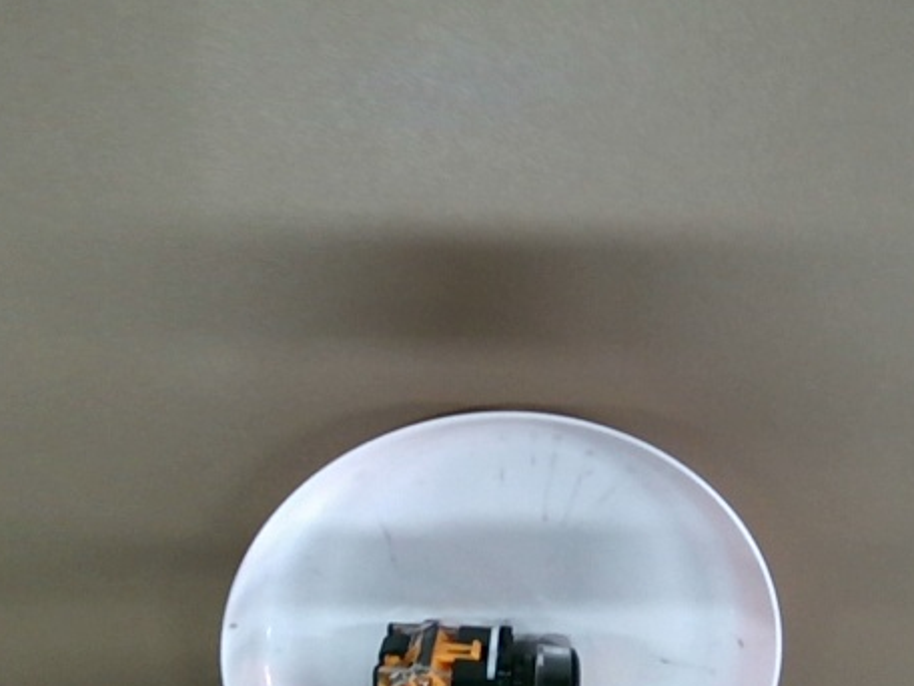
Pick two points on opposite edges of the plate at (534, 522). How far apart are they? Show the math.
True span ≈ 18.5 cm
Edges: (221, 648), (780, 648)
Span in the image = 780 - 221 = 559 px
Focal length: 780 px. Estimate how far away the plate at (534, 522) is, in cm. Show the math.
Depth = focal length * true span / span in the image = 780 * 18.5 / 559 = 25.8 cm
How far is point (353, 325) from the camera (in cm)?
23.6
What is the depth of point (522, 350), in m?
0.241
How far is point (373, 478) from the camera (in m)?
0.245
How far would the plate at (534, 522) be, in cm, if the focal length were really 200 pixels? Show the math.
Depth = focal length * true span / span in the image = 200 * 18.5 / 559 = 6.6 cm
